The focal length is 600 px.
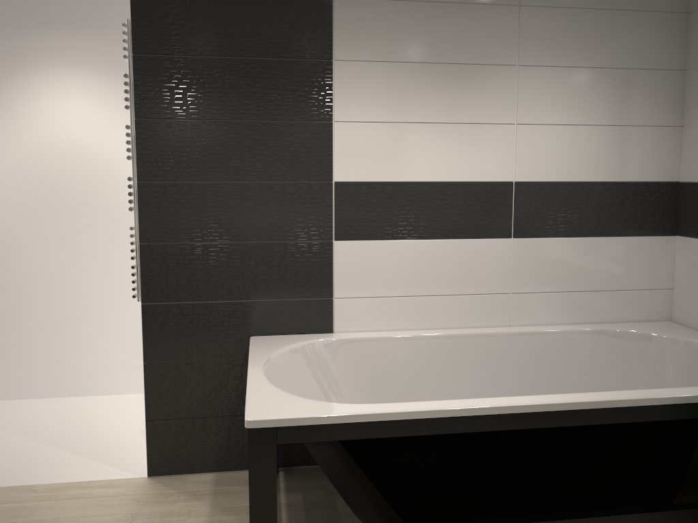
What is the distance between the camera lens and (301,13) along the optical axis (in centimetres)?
275

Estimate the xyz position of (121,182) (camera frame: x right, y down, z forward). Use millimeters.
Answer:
(-1449, -375, 3852)

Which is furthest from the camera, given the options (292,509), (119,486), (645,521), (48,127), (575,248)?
(48,127)

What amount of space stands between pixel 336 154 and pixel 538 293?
1.24 metres

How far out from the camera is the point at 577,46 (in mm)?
2952

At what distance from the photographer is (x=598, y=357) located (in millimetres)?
3018

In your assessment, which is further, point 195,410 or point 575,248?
point 575,248

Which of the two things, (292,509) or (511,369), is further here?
(511,369)

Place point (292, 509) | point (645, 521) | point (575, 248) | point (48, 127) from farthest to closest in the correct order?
1. point (48, 127)
2. point (575, 248)
3. point (292, 509)
4. point (645, 521)

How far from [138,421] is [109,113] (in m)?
1.90

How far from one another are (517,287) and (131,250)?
1881 millimetres

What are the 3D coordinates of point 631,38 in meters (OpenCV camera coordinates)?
(1.40, -1.01, 2.99)

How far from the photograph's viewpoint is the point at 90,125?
3788 mm

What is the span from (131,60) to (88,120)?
1237mm

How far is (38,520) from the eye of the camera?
252 centimetres

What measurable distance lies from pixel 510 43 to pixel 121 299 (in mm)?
2813

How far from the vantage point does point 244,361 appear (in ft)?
9.45

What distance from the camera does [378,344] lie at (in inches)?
113

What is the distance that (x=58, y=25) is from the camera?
12.1 ft

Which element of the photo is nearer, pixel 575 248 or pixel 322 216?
pixel 322 216

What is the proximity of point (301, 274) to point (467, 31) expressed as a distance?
4.58ft

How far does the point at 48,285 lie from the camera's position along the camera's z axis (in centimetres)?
385

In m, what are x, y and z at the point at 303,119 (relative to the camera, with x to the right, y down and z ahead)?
(-0.21, -0.57, 2.80)
